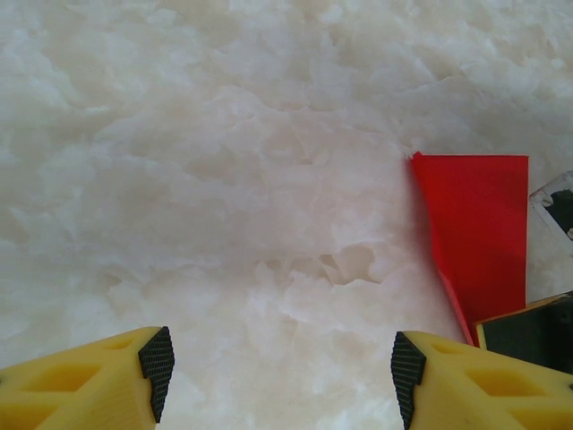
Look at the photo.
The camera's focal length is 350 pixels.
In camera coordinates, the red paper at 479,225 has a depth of 10.6 inches.
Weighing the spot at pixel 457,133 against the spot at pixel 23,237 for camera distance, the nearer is the spot at pixel 23,237.
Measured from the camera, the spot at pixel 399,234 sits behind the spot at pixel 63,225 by 2.0 inches.
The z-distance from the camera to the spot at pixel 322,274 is 9.1 inches.
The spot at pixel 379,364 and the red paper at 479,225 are 5.3 inches apart.
